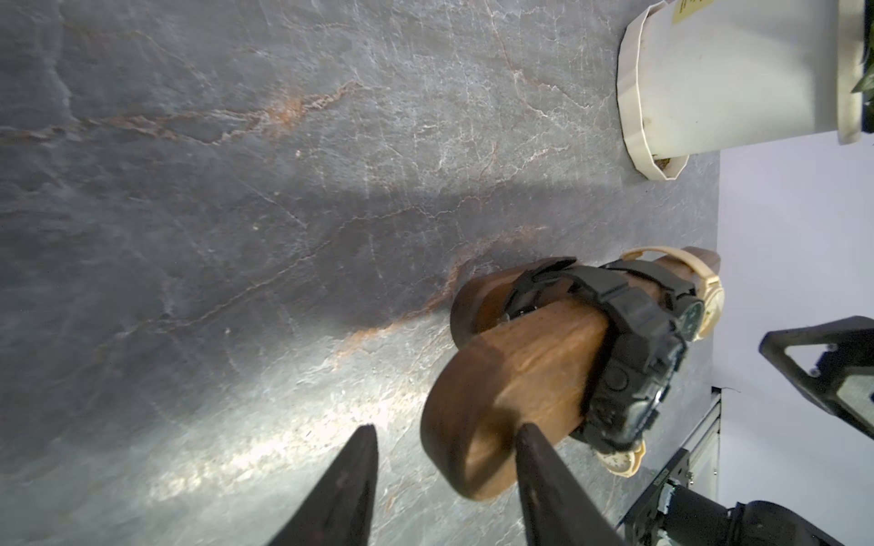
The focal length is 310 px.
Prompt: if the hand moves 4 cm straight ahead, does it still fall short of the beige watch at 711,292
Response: Yes.

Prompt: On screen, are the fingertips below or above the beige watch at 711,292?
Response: Below.

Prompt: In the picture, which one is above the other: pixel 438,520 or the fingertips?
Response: The fingertips.

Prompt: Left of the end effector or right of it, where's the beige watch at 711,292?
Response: right

